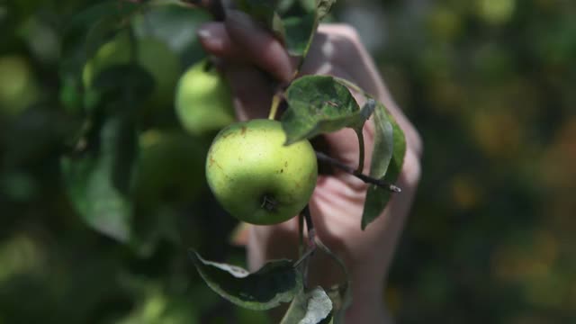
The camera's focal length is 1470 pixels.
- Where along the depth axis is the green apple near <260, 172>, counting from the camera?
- 753 mm from the camera.
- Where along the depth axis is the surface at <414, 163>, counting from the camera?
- 975 mm from the camera.
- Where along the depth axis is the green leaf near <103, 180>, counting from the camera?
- 1004 mm from the camera.
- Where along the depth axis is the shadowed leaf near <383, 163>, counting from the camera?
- 765 mm from the camera.
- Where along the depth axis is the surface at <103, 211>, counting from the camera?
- 1005 mm from the camera.
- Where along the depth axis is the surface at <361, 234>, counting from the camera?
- 956 mm from the camera.
